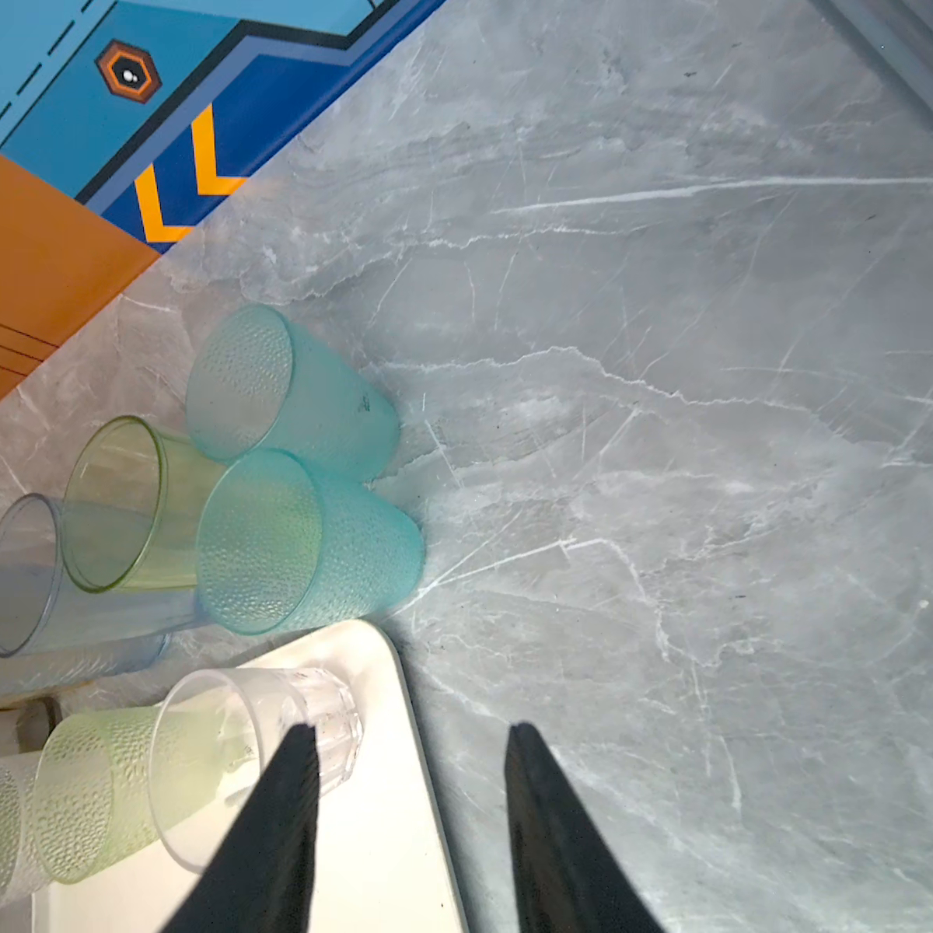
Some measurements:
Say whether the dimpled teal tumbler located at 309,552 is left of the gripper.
yes
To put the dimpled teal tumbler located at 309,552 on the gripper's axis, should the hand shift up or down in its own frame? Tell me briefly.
Shift down.
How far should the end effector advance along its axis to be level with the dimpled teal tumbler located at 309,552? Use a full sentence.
The forward offset of the dimpled teal tumbler located at 309,552 from the gripper's fingertips along the approach axis is 4.7 inches.
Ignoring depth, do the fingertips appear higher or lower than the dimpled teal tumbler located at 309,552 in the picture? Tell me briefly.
The fingertips are lower in the picture.
